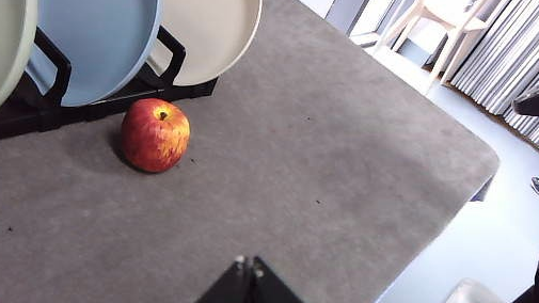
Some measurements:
Swiping the apple toward the gripper: right or left, from the camera's view?
right
If you faced the camera, which of your ears, right or left, would be nearer to the apple?
right
